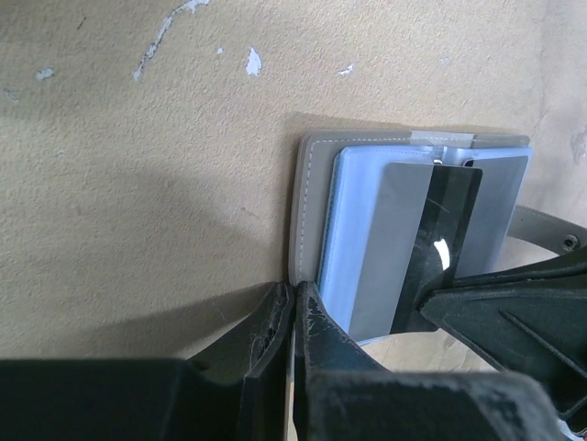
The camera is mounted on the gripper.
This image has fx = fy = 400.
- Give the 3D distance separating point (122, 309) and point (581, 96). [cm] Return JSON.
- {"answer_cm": 29.8}
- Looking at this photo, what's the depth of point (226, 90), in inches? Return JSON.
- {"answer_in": 4.6}
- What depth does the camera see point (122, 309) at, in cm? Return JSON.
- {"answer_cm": 11.9}
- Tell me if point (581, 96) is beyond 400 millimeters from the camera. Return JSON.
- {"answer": false}
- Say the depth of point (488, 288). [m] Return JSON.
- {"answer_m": 0.179}
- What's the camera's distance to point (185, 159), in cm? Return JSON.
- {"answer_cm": 11.6}
